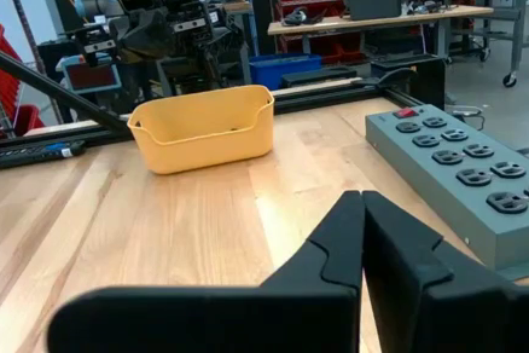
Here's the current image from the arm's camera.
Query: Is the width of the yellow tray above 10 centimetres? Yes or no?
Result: yes
